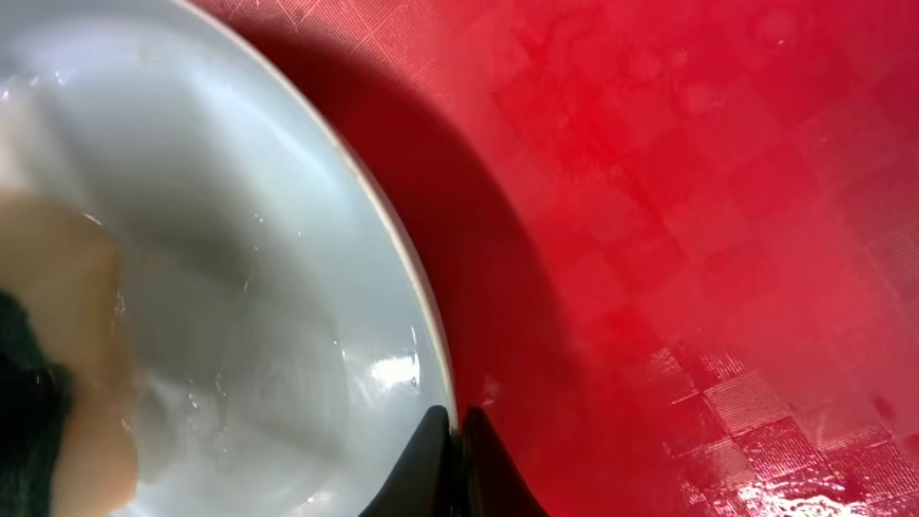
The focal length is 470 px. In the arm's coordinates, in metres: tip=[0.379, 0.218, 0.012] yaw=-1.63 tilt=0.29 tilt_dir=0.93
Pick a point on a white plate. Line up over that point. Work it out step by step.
White plate: pixel (161, 129)
Going straight down, the gripper lands at: (472, 383)
Gap right in the picture ≈ -0.075 m
Gap up in the picture ≈ 0.059 m
Picture right, in the arm's axes = (cos(yaw), sin(yaw)) = (cos(-1.63), sin(-1.63)) = (-0.059, -0.998)
Picture up, in the arm's axes = (-sin(yaw), cos(yaw)) = (0.998, -0.059)
Move = gap right × picture right + gap up × picture up = -0.075 × (-0.059, -0.998) + 0.059 × (0.998, -0.059) = (0.063, 0.071) m
New position = tip + move = (0.379, 0.218) + (0.063, 0.071) = (0.442, 0.289) m
Distance to move = √(0.063² + 0.071²) = 0.095 m
Lined up to begin with (within 0.02 m)? 0.095 ≥ 0.02, so no
